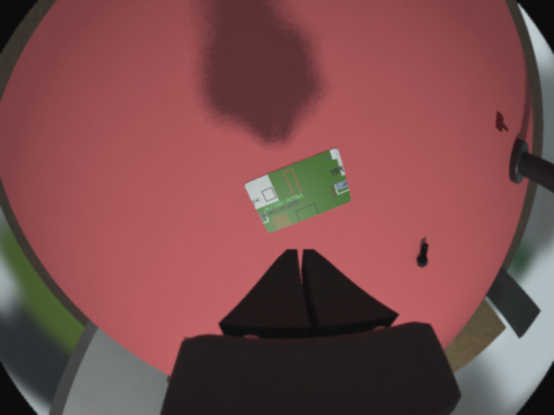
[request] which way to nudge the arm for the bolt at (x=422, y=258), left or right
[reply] Right.
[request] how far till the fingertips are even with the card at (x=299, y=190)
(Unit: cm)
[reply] ~8.2 cm.
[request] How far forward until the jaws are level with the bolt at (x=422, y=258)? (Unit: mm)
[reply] ~85 mm.
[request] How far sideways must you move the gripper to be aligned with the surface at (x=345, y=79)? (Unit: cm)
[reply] 4.4 cm right.
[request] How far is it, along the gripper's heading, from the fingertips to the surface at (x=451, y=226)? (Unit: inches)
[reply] ~4.0 in.
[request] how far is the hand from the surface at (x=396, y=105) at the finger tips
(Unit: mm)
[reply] ~161 mm.
